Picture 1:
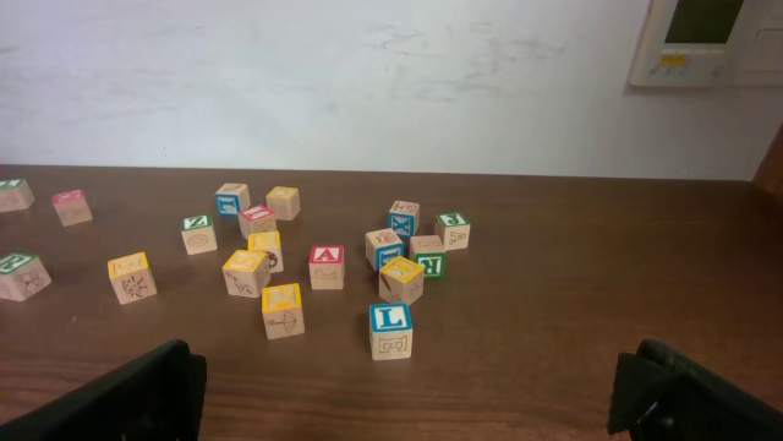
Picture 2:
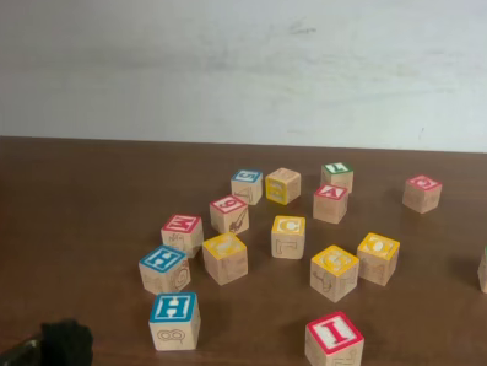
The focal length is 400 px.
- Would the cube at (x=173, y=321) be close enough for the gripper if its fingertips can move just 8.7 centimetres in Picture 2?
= no
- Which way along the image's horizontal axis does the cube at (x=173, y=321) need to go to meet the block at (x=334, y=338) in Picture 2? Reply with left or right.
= right
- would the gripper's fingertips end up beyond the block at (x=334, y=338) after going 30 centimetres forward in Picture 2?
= yes
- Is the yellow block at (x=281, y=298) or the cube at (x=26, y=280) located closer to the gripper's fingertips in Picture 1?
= yellow block
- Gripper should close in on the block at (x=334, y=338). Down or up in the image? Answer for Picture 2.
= down
